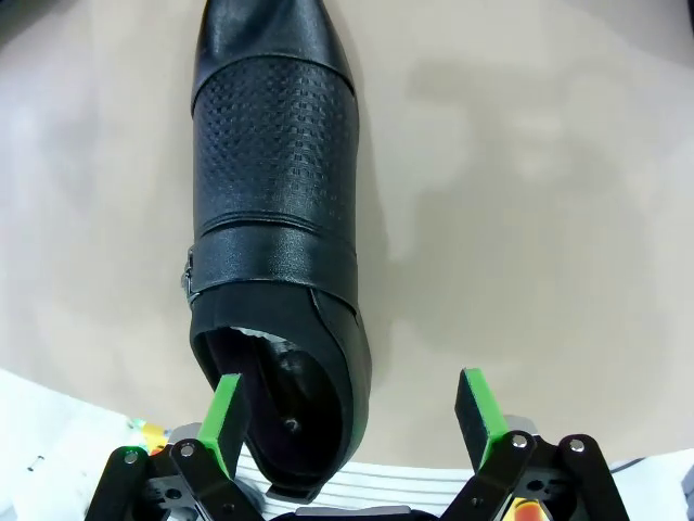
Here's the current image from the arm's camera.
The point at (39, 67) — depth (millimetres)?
About 215 mm from the camera.
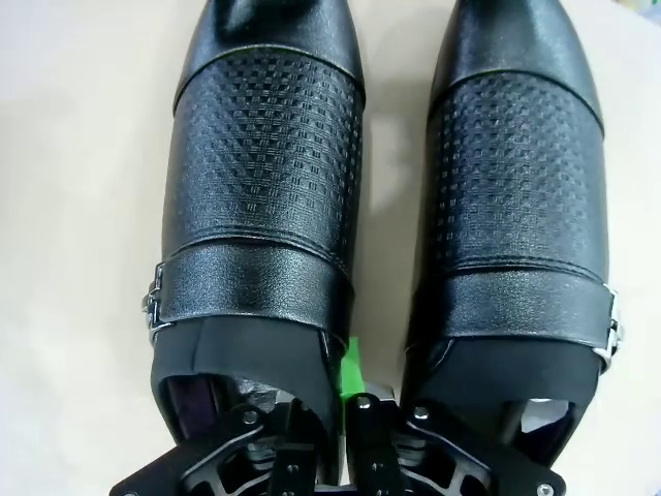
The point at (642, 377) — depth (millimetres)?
About 204 mm from the camera.
